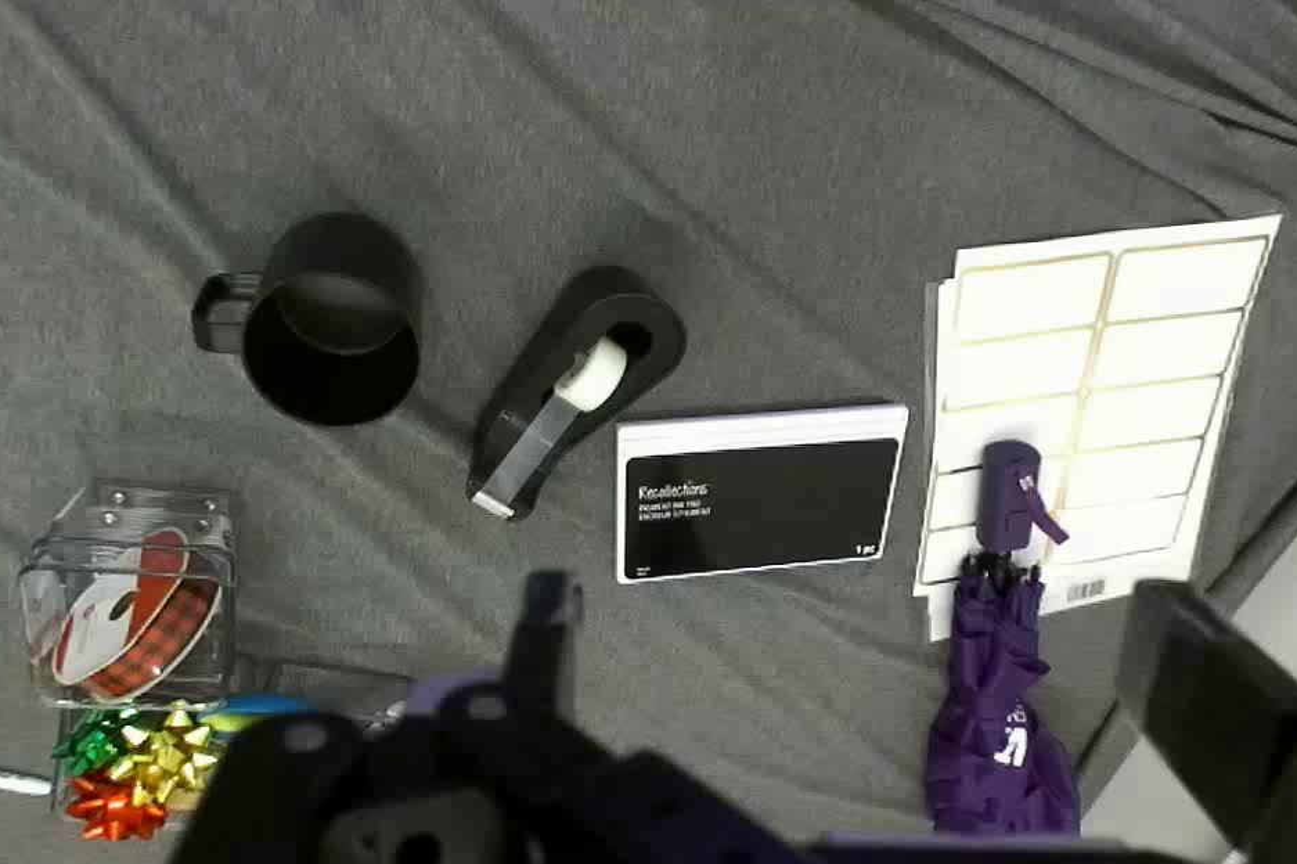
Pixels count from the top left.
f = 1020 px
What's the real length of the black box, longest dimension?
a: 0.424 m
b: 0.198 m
b: 0.198 m
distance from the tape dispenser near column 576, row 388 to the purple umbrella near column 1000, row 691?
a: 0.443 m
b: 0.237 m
a: 0.443 m
